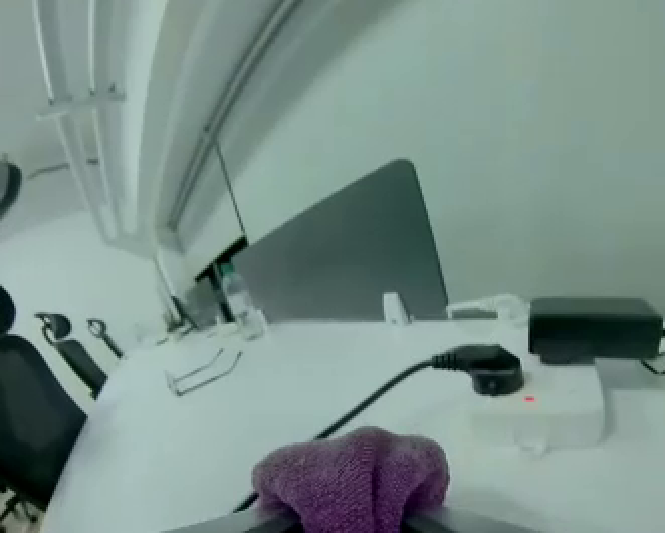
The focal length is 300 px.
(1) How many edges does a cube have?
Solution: Twelve
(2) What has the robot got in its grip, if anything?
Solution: A purple cloth
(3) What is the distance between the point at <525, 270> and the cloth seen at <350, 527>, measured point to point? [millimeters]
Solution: Around 642 millimetres, point to point.
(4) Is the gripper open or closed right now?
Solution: It looks closed around something it's gripping.
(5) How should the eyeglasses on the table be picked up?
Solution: Gently by the frame, without touching the lenses
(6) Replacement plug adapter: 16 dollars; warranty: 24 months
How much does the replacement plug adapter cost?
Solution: 16 dollars
